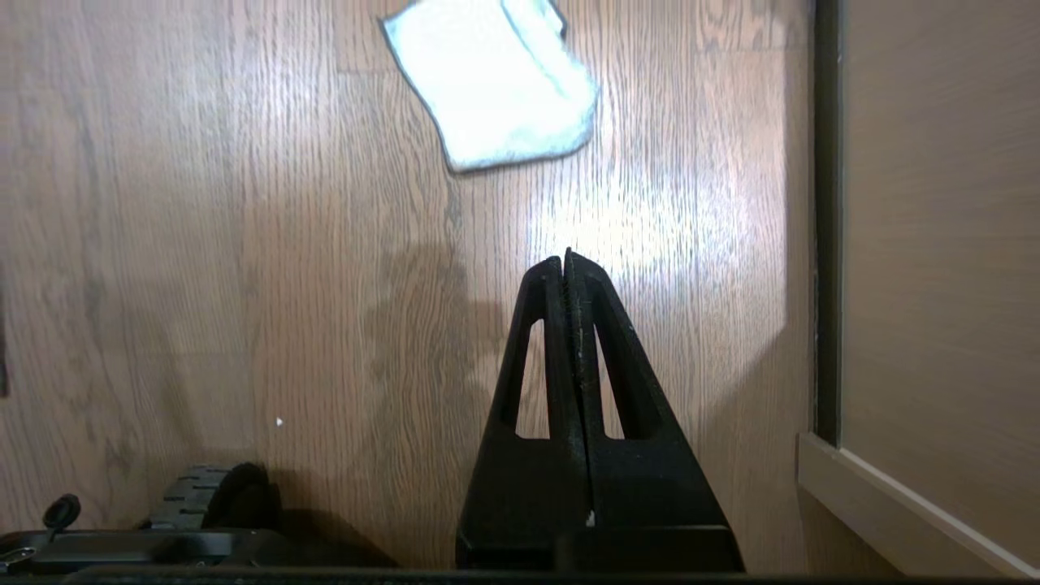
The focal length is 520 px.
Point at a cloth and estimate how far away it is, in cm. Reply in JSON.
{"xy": [504, 86], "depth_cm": 53.2}
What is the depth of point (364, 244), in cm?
56.7
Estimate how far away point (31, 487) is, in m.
0.594
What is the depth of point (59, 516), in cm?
41.5
